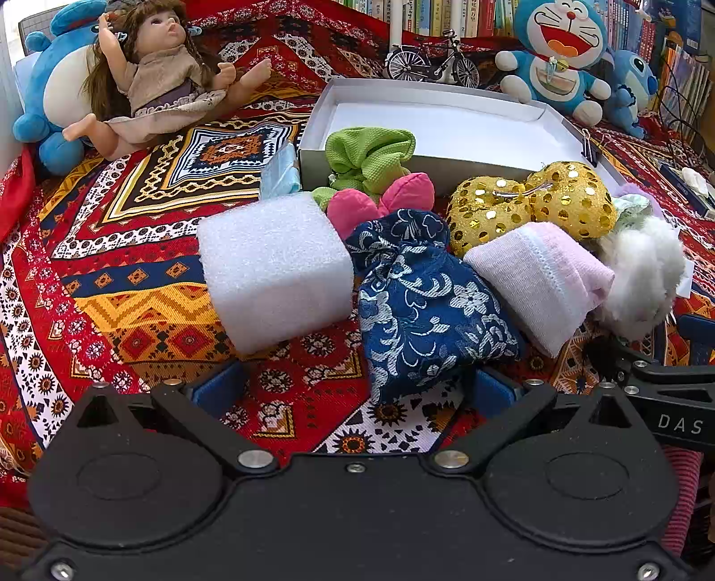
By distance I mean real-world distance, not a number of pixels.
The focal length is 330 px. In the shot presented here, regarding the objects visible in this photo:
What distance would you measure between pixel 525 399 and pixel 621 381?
11.1 cm

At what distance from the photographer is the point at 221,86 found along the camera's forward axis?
31.5 centimetres

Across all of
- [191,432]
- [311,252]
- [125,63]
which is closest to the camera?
[191,432]

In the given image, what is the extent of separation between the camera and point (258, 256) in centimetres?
13.1

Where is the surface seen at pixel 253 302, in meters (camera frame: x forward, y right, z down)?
(0.127, -0.040, 0.008)

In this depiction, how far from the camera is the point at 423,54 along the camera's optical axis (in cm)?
45.4

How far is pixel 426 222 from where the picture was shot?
0.565 feet

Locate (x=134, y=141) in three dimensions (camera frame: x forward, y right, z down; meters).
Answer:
(0.291, -0.249, -0.159)

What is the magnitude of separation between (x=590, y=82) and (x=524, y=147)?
319 millimetres

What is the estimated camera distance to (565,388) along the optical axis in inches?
5.62

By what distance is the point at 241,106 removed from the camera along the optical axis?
36.1 cm

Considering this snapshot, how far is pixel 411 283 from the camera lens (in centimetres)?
14.7

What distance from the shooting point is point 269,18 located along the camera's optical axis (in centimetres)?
37.5

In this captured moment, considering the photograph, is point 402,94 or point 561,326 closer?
point 561,326

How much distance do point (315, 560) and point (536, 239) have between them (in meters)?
0.152

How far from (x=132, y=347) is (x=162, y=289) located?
4.2 cm

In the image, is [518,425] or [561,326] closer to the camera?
[518,425]

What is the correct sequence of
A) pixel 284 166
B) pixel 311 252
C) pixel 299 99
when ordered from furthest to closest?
1. pixel 299 99
2. pixel 284 166
3. pixel 311 252

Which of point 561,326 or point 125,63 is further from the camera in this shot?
point 125,63

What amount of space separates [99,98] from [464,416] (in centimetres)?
47.0

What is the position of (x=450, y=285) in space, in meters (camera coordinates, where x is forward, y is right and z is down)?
(0.147, 0.043, 0.001)

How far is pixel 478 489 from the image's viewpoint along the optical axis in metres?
0.050
